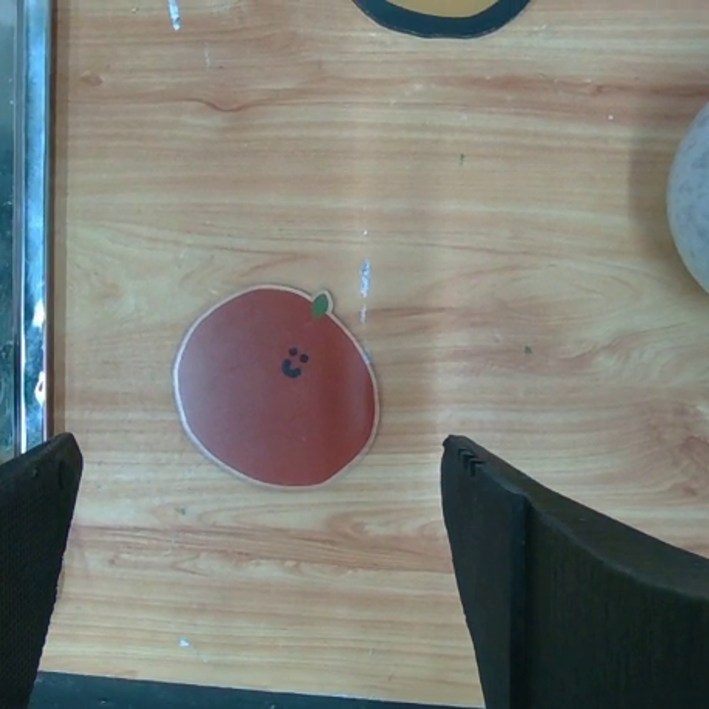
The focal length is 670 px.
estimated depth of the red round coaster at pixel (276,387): 0.280 m.
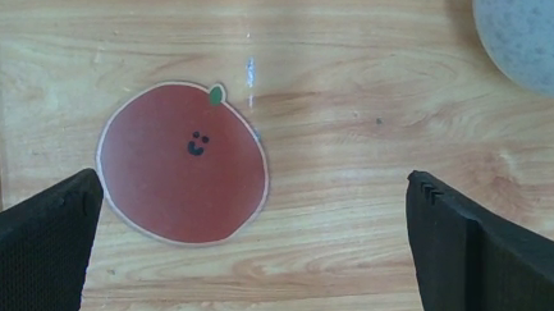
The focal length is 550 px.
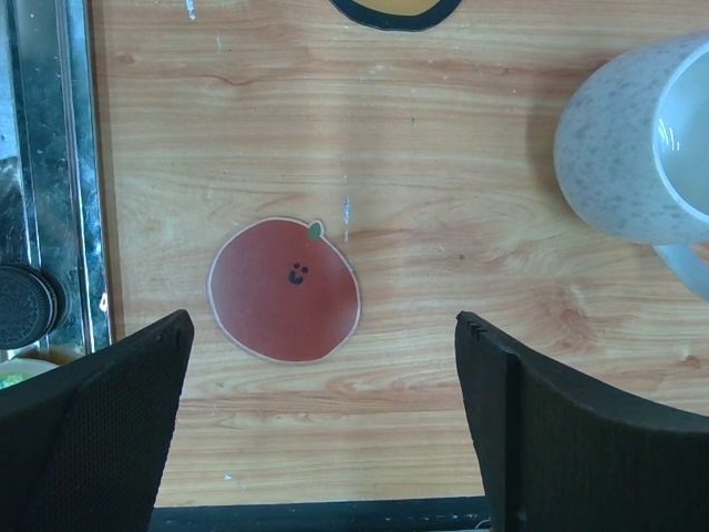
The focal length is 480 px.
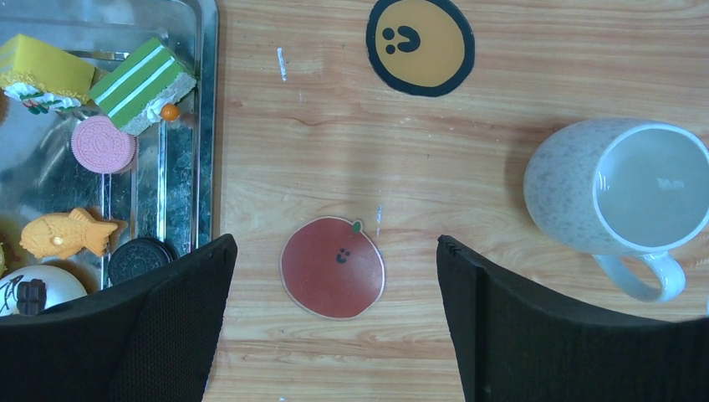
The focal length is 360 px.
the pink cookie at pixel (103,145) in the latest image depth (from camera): 0.275 m.
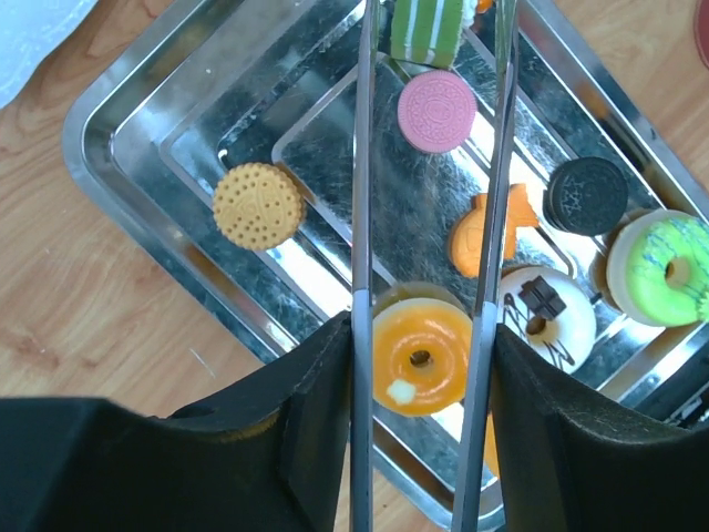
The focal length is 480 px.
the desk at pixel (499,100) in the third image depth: 0.266 m.
